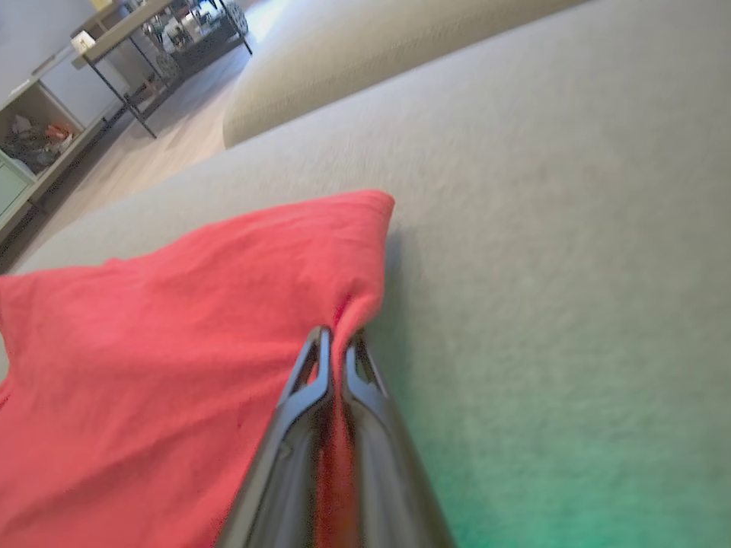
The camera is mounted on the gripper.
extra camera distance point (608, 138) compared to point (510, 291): 25 mm
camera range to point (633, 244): 119 mm
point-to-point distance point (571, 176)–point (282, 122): 431 mm
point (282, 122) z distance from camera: 500 mm
